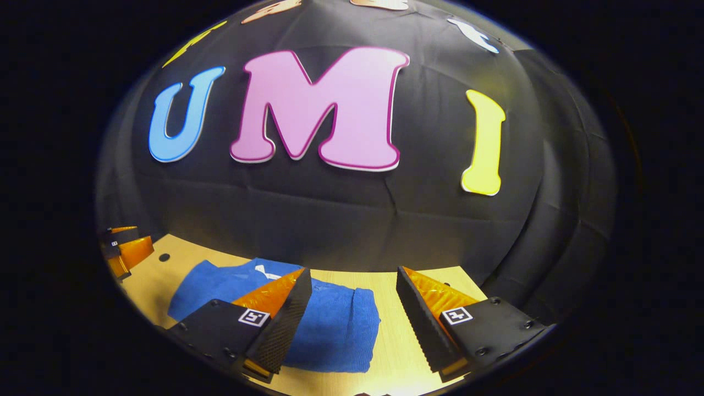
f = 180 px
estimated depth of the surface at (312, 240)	0.41 m
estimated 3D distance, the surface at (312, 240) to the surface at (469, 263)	0.54 m
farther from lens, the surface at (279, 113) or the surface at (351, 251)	the surface at (351, 251)
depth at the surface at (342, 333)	0.24 m
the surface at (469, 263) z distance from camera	0.49 m
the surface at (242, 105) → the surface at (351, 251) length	0.47 m
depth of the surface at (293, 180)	0.34 m
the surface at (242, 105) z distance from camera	0.26 m
